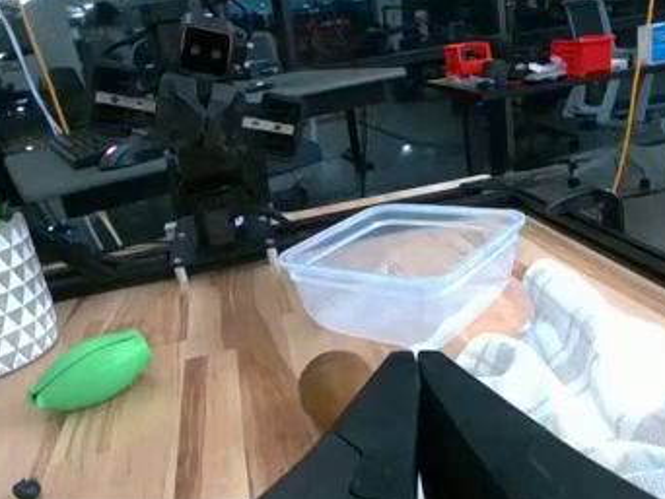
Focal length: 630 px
In the tool frame, the small dark ball located at <28, 490> is offset from the fingertips by 215 mm to the left, 206 mm down and 213 mm forward.
